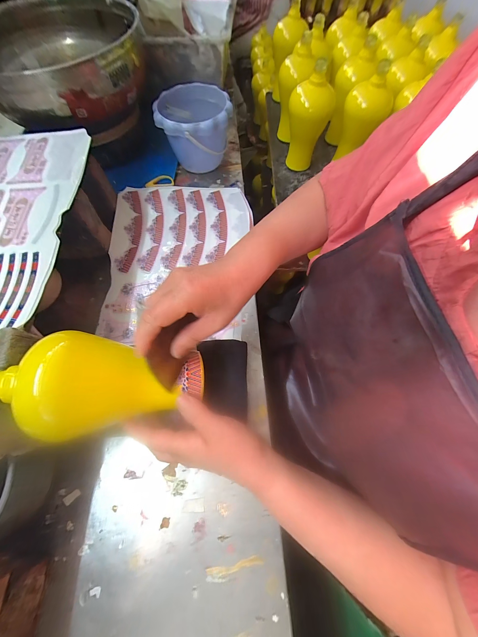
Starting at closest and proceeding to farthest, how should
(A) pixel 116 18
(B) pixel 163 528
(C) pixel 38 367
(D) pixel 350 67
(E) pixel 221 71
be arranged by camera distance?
(C) pixel 38 367
(B) pixel 163 528
(A) pixel 116 18
(D) pixel 350 67
(E) pixel 221 71

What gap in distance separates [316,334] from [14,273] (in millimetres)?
375

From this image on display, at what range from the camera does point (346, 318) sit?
217mm

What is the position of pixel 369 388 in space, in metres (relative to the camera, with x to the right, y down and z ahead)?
(0.110, 0.059, 0.197)

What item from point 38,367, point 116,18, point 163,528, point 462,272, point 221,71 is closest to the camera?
point 462,272

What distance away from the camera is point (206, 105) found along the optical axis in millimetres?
529

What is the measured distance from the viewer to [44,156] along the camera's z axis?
0.37 meters

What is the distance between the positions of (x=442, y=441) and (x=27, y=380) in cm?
33.5

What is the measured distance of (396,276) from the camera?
0.18 metres

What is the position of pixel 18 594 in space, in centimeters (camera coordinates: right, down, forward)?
(-23.0, 28.8, 24.3)

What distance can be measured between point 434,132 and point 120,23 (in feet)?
2.24

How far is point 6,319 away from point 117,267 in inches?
8.14

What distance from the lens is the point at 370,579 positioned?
206mm

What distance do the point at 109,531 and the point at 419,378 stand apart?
0.39m

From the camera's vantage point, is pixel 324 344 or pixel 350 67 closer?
pixel 324 344

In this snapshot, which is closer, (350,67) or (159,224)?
(159,224)

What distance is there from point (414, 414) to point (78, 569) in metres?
0.41

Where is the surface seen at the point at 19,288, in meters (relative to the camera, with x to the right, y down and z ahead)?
(-0.265, -0.036, 0.282)

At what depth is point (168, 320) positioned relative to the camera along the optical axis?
0.21 m

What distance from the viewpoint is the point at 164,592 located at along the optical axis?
10.70 inches

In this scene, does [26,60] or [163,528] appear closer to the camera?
[163,528]

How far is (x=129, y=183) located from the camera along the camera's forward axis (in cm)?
56.6

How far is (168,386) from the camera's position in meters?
0.24
